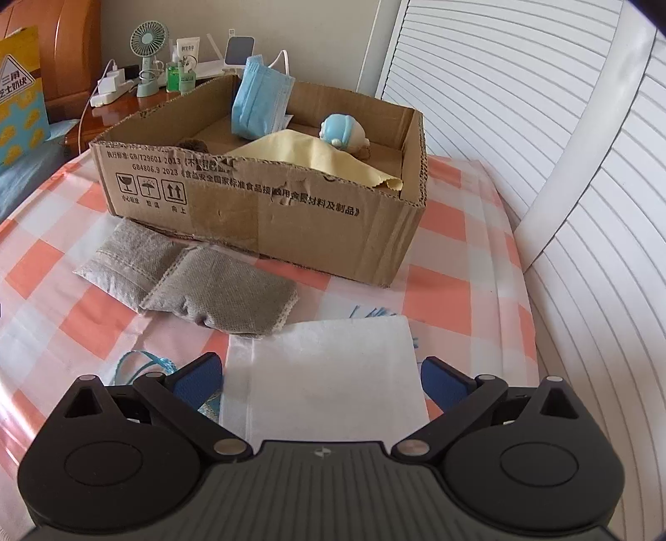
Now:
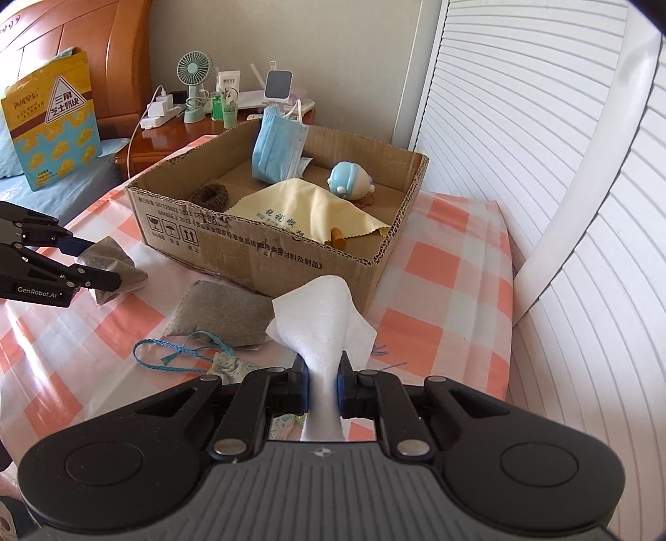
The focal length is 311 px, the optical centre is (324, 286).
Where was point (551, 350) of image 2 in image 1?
[563, 300]
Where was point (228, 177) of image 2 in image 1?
[203, 136]
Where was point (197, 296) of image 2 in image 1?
[192, 264]
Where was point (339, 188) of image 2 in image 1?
[334, 141]
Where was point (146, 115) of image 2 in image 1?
[96, 92]
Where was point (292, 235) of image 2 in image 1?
[323, 174]
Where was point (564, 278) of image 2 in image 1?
[569, 229]
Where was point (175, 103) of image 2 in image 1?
[127, 78]
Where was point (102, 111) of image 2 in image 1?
[50, 92]
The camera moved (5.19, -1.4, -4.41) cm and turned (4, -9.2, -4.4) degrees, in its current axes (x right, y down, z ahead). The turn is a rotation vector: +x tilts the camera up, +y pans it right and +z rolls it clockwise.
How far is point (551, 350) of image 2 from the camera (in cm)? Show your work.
Match in image 1: (563, 300)
Lens distortion: too large to triangulate
Estimated depth ≈ 25.8 cm
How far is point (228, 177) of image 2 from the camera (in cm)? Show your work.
Match in image 1: (203, 136)
Lens distortion: too large to triangulate
Estimated depth ≈ 38.2 cm
